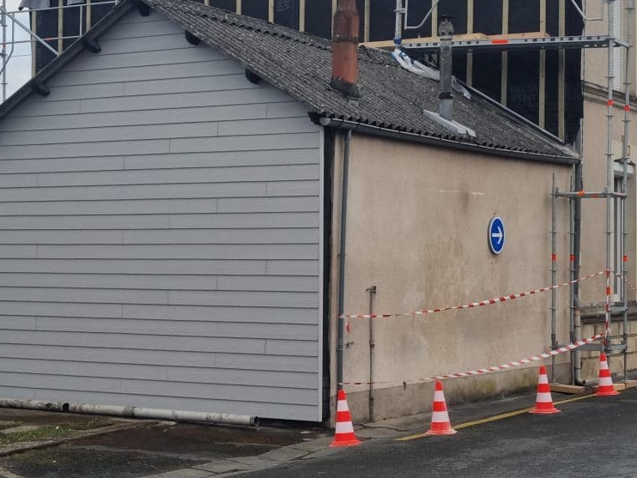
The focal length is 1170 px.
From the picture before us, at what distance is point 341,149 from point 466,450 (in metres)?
3.66

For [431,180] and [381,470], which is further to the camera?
[431,180]

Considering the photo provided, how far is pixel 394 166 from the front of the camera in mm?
14212

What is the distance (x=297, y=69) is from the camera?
48.5 ft

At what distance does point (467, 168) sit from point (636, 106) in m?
7.48

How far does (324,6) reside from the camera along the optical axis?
2276 cm

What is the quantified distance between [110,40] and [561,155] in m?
7.55

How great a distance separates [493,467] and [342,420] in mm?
2039

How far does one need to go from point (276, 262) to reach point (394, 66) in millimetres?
6931

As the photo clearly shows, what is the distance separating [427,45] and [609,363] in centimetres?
612

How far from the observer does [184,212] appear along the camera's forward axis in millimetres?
13818

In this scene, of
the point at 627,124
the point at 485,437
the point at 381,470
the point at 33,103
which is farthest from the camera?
the point at 627,124

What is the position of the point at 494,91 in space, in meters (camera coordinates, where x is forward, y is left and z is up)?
(20.10, -3.03, 2.54)

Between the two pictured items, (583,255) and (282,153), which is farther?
(583,255)

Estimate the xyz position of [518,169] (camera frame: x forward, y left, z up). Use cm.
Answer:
(1718, -292, 102)

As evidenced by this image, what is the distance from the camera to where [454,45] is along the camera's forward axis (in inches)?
763

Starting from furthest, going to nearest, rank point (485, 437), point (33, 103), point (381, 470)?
point (33, 103) → point (485, 437) → point (381, 470)

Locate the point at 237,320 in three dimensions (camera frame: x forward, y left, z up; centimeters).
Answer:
(1337, 92, -93)

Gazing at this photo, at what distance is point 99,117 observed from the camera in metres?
14.5

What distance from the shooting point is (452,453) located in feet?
37.5

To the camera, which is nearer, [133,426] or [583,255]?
[133,426]

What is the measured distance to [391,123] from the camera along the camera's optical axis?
14.0 meters

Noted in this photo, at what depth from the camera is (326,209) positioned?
1296 cm
